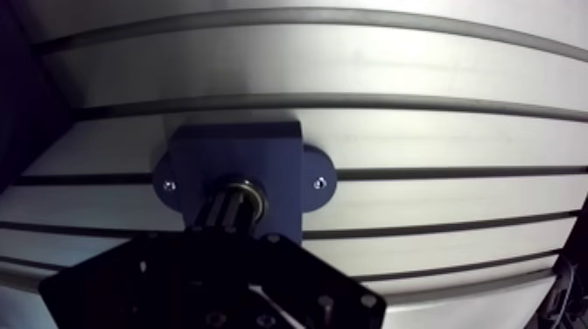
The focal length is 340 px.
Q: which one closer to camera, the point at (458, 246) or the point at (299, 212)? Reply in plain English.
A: The point at (299, 212), by the look of it.
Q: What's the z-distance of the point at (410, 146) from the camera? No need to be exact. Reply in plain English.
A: Its depth is about 21cm.
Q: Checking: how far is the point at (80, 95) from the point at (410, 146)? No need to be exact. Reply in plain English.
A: Estimated: 22cm.
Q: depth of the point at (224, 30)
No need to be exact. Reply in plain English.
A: The depth is 17cm.
